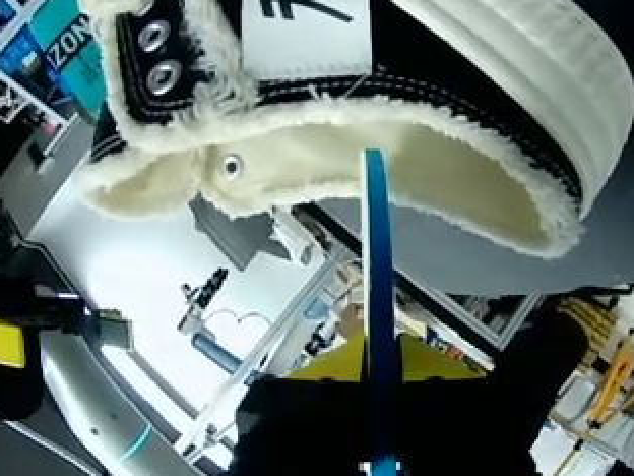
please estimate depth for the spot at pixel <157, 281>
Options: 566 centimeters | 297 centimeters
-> 297 centimeters
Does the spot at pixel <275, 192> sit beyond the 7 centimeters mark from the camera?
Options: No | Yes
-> Yes
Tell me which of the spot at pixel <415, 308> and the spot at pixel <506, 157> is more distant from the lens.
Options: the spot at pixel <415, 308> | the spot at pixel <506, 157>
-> the spot at pixel <415, 308>
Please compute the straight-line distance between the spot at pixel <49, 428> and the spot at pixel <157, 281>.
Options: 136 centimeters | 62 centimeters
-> 136 centimeters
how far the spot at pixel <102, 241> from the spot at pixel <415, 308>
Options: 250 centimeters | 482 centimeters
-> 250 centimeters
